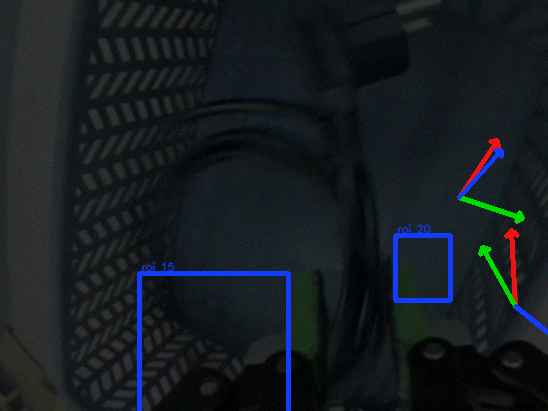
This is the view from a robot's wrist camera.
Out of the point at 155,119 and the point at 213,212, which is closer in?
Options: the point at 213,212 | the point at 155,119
the point at 155,119
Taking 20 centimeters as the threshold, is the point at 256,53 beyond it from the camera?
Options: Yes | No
Yes
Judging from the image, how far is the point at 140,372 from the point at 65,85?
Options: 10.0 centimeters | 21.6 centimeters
21.6 centimeters
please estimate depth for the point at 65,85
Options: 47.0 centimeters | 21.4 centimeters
21.4 centimeters
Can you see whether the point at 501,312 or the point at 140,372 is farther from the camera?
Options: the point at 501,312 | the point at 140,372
the point at 140,372
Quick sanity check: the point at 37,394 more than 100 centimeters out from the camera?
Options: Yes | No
Yes
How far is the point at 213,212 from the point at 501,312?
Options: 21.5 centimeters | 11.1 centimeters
21.5 centimeters
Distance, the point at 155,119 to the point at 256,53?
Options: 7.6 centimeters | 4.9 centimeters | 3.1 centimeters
7.6 centimeters
